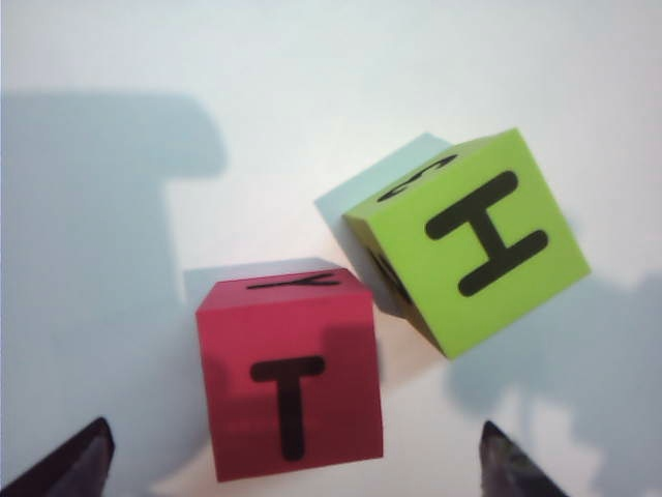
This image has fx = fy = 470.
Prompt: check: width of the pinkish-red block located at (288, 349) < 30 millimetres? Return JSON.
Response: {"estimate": false}

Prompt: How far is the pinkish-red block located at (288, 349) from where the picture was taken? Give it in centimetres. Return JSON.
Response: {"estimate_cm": 13.3}

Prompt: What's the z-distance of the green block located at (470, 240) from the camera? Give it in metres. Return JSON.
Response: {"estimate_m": 0.137}

